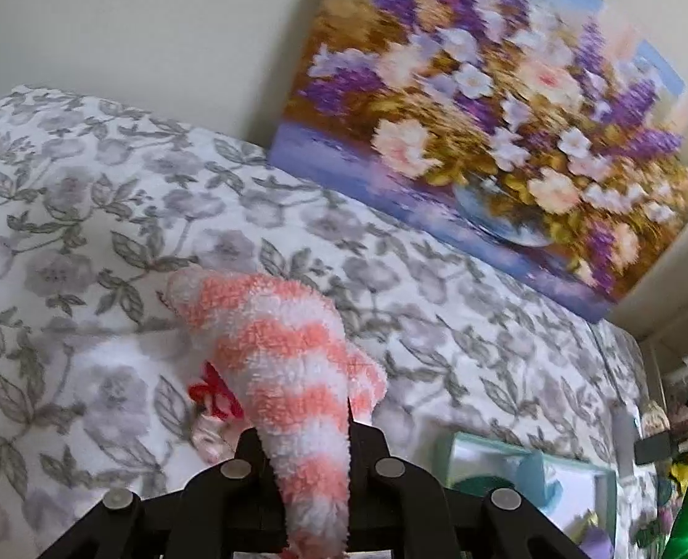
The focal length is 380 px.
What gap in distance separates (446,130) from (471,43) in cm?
10.9

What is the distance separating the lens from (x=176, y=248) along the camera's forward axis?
343 mm

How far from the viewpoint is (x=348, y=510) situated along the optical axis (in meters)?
0.068

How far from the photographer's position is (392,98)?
1.272 ft

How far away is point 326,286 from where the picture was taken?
1.253 feet

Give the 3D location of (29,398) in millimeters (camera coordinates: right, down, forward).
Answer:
(-244, 91, 209)

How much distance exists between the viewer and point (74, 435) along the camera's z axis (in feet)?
0.696

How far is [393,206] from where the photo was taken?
0.477 meters

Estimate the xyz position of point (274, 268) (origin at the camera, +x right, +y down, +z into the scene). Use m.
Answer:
(-0.068, -0.011, 0.371)

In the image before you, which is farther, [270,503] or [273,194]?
[273,194]

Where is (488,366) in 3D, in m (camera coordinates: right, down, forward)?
(0.165, 0.096, 0.400)

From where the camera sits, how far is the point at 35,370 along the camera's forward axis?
0.223 metres

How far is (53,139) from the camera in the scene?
362 mm

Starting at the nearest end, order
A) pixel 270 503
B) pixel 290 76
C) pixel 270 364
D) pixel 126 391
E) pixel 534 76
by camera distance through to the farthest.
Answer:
1. pixel 270 503
2. pixel 270 364
3. pixel 126 391
4. pixel 534 76
5. pixel 290 76

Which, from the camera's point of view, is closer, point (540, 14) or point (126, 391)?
point (126, 391)

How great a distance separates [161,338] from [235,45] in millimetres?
375

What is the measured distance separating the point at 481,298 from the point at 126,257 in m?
0.410

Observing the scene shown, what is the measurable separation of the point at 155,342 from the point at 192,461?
0.324 feet

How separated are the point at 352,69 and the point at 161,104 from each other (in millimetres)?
286

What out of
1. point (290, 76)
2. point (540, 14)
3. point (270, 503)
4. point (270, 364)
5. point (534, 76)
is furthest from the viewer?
point (290, 76)

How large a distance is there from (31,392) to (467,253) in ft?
1.708

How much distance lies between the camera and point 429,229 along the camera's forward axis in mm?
490

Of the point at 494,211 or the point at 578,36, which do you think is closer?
the point at 578,36
